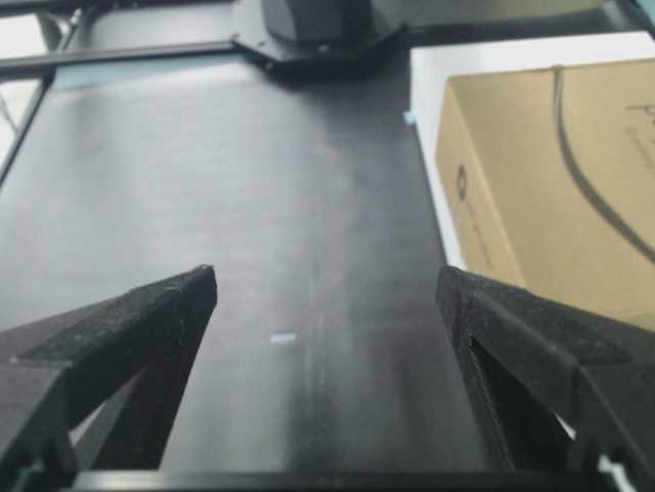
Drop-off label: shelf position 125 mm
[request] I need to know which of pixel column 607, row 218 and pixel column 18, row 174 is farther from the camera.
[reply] Pixel column 18, row 174
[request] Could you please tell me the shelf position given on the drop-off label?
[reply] The label gives a shelf position of 125 mm.
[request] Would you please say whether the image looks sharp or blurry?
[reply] It looks somewhat blurry.
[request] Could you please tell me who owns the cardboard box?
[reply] Sorry, the photo can't show that.
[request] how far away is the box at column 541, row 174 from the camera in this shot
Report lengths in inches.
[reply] About 14.9 in
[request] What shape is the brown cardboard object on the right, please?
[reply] Rectangular, like a box.
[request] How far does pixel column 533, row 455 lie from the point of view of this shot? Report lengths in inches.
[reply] About 4.5 in
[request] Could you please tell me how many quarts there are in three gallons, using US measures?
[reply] There are 12 US quarts in three US gallons.
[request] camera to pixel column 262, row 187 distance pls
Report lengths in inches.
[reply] About 23.5 in
